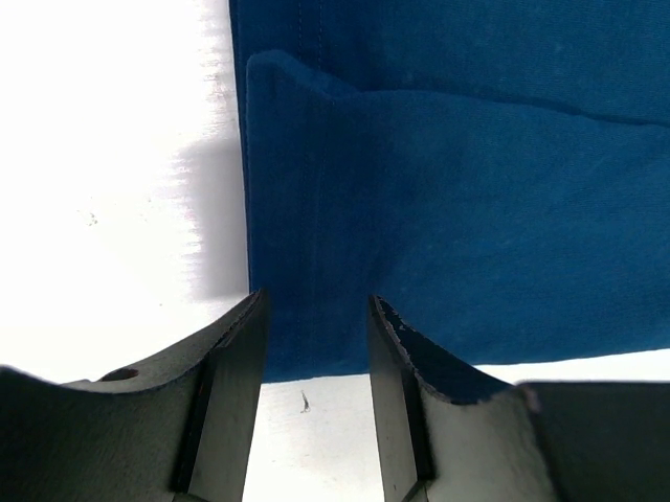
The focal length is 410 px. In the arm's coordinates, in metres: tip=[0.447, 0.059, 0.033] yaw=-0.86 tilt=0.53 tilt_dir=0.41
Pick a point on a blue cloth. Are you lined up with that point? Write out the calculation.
Blue cloth: at (456, 161)
Going straight down, the gripper lands at: (312, 282)
Offset right in the image ≈ 0.054 m
Offset up in the image ≈ 0.047 m
Image right, in the arm's axes = (cos(yaw), sin(yaw)) = (cos(-0.86), sin(-0.86)) = (0.652, -0.758)
Image up, in the arm's axes = (-sin(yaw), cos(yaw)) = (0.758, 0.652)
Move = offset right × image right + offset up × image up = 0.054 × (0.652, -0.758) + 0.047 × (0.758, 0.652) = (0.071, -0.010) m
Goal = tip + move = (0.447, 0.059) + (0.071, -0.010) = (0.518, 0.049) m
Distance to move = √(0.071² + (-0.010)²) = 0.072 m
Lined up (within 0.02 m)? 0.072 ≥ 0.02, so no
